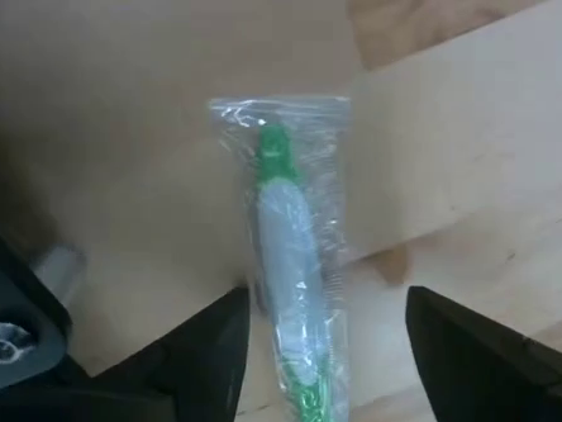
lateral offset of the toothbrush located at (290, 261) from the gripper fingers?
My estimate is 1.1 cm to the left.
